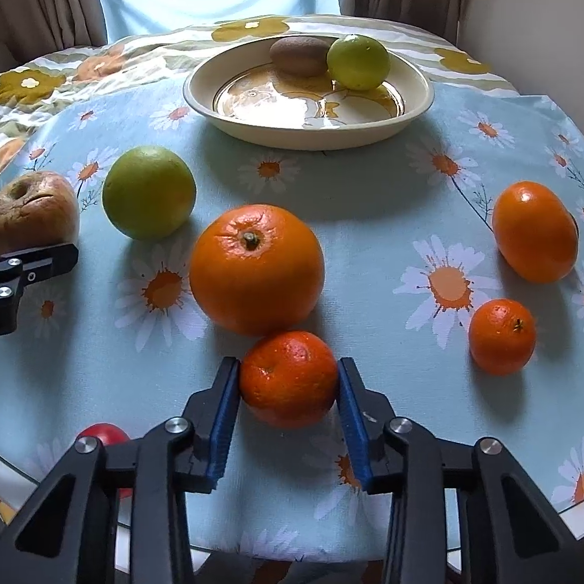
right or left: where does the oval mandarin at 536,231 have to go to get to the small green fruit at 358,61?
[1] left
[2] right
1
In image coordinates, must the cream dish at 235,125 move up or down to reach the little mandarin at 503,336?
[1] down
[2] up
1
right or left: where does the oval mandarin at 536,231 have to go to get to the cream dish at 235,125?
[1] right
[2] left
2
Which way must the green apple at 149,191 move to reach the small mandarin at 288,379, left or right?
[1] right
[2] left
1
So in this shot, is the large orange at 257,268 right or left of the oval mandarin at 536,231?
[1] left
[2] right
1
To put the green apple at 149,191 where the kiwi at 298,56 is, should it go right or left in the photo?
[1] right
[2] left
1
